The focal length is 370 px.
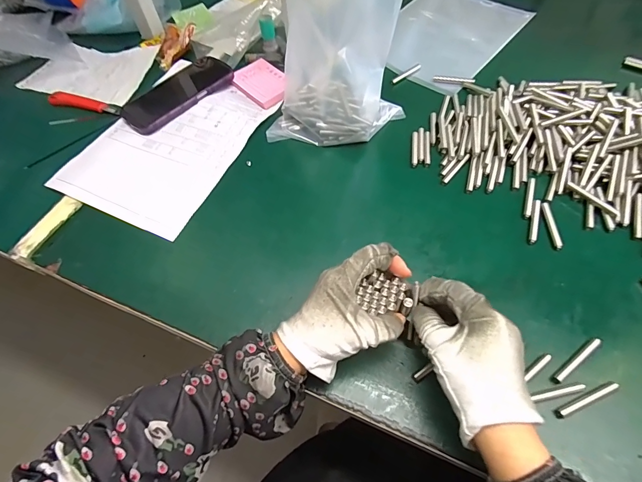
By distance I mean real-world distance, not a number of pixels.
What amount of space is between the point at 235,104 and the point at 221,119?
0.041 metres

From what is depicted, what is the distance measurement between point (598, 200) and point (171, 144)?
53.9 cm

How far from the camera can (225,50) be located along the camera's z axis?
0.632 m

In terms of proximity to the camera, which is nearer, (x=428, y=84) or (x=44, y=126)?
(x=428, y=84)

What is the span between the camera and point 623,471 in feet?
0.928

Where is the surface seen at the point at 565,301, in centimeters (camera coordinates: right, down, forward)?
(23.9, 5.9, 35.9)

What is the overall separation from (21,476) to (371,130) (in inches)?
18.54

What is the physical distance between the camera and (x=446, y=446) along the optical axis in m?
0.298

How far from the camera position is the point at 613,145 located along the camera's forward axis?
43.7cm

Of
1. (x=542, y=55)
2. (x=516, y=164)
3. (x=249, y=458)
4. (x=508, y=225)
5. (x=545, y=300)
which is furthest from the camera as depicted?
(x=249, y=458)

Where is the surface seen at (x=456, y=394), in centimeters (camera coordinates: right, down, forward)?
(9.2, 10.4, 25.1)

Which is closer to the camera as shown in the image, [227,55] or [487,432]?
[487,432]

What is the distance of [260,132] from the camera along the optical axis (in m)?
0.512

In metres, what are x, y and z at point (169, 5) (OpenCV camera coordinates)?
(-0.290, -0.451, 0.705)

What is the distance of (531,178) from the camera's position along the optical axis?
17.23 inches

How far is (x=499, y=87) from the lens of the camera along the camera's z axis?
52.8 centimetres

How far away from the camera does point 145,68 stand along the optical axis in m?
0.599

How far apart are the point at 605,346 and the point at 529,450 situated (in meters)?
0.169

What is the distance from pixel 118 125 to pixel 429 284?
1.648ft

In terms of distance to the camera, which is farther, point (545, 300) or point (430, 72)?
point (430, 72)

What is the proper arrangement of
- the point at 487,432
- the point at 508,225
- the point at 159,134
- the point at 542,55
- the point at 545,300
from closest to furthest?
the point at 487,432 → the point at 545,300 → the point at 508,225 → the point at 159,134 → the point at 542,55

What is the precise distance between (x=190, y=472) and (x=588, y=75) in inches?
28.30

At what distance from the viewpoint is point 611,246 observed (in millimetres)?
389
